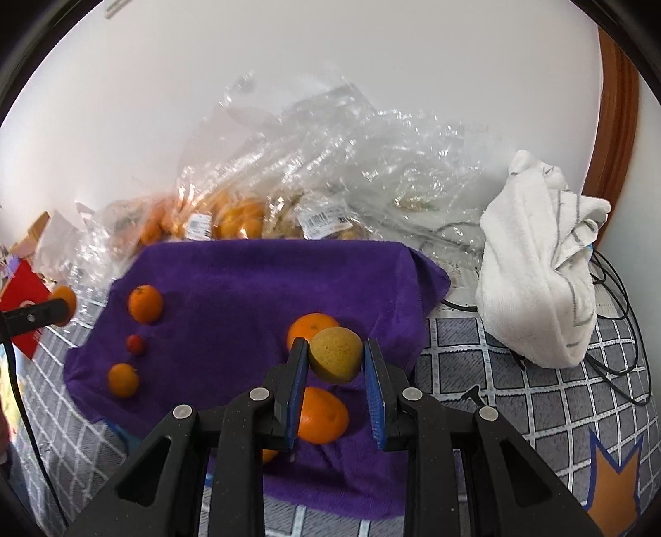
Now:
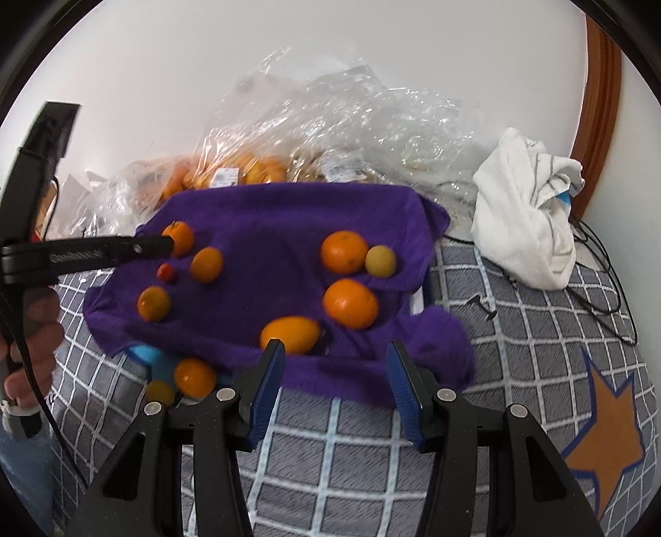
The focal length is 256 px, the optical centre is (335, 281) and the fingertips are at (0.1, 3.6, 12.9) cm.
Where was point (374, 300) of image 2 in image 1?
[343, 413]
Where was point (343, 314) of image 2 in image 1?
[307, 430]
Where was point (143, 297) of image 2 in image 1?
[112, 373]
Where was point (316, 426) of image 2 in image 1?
[281, 527]
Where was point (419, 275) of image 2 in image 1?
[405, 369]
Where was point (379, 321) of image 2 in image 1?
[353, 429]
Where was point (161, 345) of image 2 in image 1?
[131, 429]
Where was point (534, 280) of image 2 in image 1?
[546, 362]
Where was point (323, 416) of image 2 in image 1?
[288, 520]
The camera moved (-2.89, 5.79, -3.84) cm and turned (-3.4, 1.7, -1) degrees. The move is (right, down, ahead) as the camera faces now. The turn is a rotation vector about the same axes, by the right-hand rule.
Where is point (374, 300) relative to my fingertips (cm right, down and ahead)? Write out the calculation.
In image 1: (343, 413)
Lens distortion: too large to triangulate
Depth ~ 17.8 cm
Right of the camera = (x - centre x) * depth / focal length = (374 - 335) * 17.8 / 256 = 2.7 cm
Down from the camera = (y - centre y) * depth / focal length = (300 - 281) * 17.8 / 256 = 1.3 cm
Offset = (right, down, depth) - fingertips = (2.7, 1.3, 17.8) - (0.1, 3.6, 12.9) = (2.6, -2.3, 4.9) cm
If I closed now, would that point be between the fingertips? no
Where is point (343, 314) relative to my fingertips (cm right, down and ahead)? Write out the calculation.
In image 1: (307, 430)
Lens distortion: too large to triangulate
Depth ~ 17.6 cm
Right of the camera = (x - centre x) * depth / focal length = (343 - 335) * 17.6 / 256 = 0.6 cm
Down from the camera = (y - centre y) * depth / focal length = (314 - 281) * 17.6 / 256 = 2.3 cm
Offset = (right, down, depth) - fingertips = (0.6, 2.3, 17.6) - (0.1, 3.6, 12.9) = (0.5, -1.3, 4.7) cm
If I closed now, would that point be between the fingertips? no
